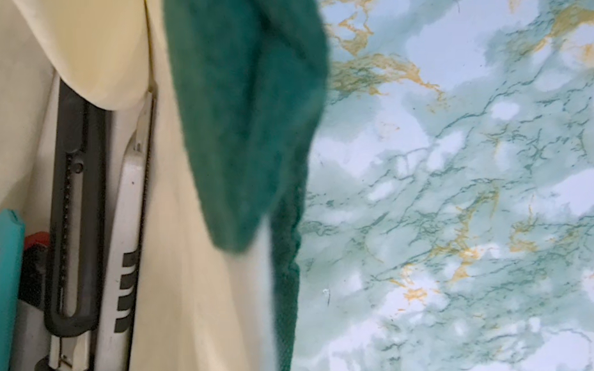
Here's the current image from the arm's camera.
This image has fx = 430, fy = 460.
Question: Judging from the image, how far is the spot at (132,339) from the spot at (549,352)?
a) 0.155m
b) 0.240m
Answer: b

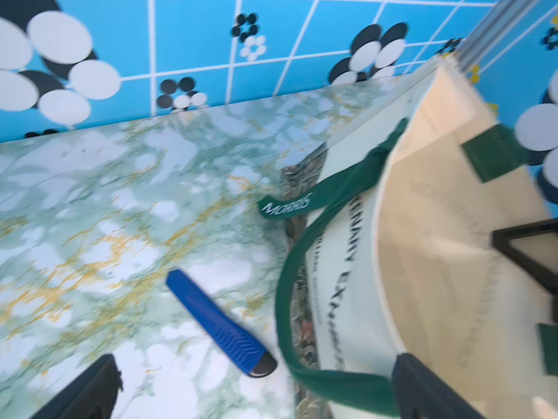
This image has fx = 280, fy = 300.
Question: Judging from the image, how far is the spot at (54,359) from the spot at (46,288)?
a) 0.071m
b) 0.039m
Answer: a

